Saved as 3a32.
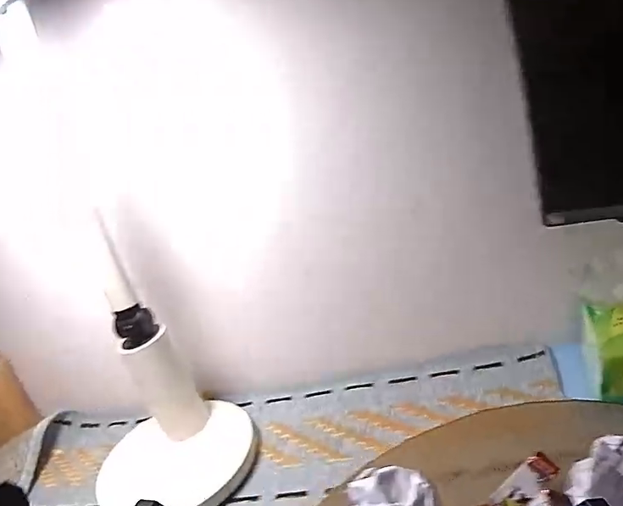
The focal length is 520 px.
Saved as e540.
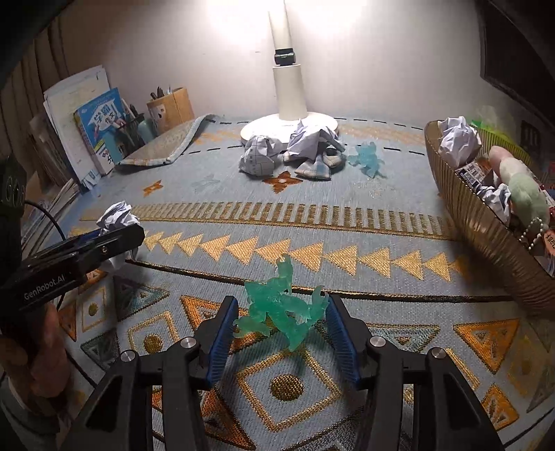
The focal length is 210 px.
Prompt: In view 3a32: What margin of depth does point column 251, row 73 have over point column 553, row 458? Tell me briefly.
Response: 13.8 cm.

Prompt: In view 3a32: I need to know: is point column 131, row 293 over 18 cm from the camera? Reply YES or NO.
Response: YES.

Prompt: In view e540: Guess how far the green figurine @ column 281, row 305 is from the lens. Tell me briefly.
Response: Around 10.6 cm.

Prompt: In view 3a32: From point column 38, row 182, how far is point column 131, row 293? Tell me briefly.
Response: Roughly 16.6 cm in a straight line.

